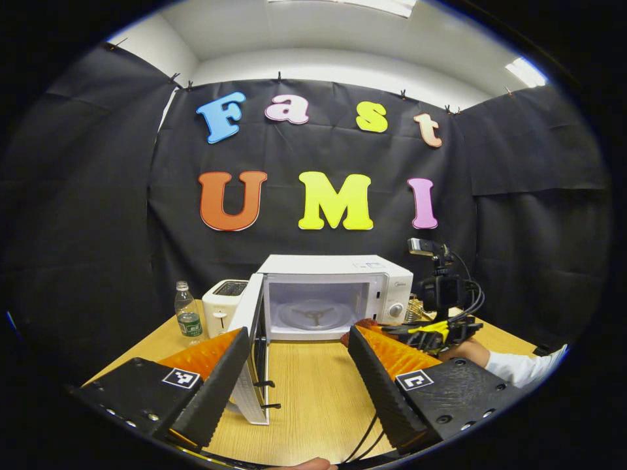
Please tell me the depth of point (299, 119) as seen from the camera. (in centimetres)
87.4
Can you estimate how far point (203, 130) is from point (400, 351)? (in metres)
1.100
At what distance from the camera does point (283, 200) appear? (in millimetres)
871
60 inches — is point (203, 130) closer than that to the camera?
Yes.
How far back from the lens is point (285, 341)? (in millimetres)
499
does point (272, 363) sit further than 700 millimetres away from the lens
No.
